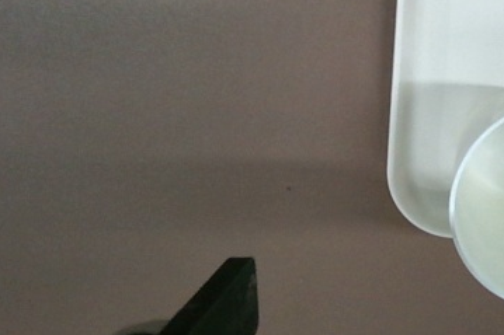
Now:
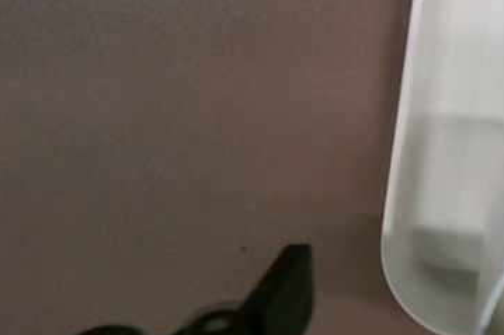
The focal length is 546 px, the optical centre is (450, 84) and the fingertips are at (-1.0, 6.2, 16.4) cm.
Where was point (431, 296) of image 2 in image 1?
[425, 209]
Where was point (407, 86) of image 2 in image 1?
[397, 63]
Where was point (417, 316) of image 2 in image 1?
[417, 222]
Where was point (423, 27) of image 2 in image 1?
[405, 21]
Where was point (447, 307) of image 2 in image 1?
[437, 215]
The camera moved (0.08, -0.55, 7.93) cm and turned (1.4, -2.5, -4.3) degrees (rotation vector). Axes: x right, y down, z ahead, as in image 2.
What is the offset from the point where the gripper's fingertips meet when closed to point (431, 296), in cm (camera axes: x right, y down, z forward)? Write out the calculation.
In image 1: (425, 209)
Lens distortion: small
Without the rotation = (425, 209) rotated by (-1.4, 2.5, 4.3) degrees = (439, 222)
Disparity in y = 222 - 296 = -74 px
Pixels from centre = 222 - 84 = 138 px
Depth = (focal length * move down - pixels from centre * move ahead) / disparity = (546 * (-0.55) - 138 * 7.93) / (-74) = (-300.3 - 1094.34) / (-74) = -1394.64 / (-74) = 18.8 cm
Right of the camera = (x - centre x) * depth / focal length = (431 - 450) * 18.8 / 546 = -0.7 cm
Down from the camera = (y - centre y) * depth / focal length = (296 - 84) * 18.8 / 546 = 7.3 cm
Offset = (right, down, depth) - fingertips = (-0.7, 7.3, 18.8) - (-1.0, 6.2, 16.4) = (0.3, 1.1, 2.4) cm
Between the fingers? no
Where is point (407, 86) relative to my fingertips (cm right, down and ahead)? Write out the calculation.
In image 1: (397, 63)
Lens distortion: small
Without the rotation = (397, 63) rotated by (-1.4, 2.5, 4.3) degrees = (422, 73)
Disparity in x = 422 - 407 = 15 px
Pixels from centre = 422 - 450 = -28 px
Depth = (focal length * move right - pixels from centre * move ahead) / disparity = (546 * 0.08 - (-28) * 7.93) / 15 = (43.68 - (-222.04)) / 15 = 265.72 / 15 = 17.7 cm
Right of the camera = (x - centre x) * depth / focal length = (407 - 450) * 17.7 / 546 = -1.4 cm
Down from the camera = (y - centre y) * depth / focal length = (86 - 84) * 17.7 / 546 = 0.1 cm
Offset = (right, down, depth) - fingertips = (-1.4, 0.1, 17.7) - (-1.0, 6.2, 16.4) = (-0.4, -6.1, 1.3) cm
Between the fingers? no
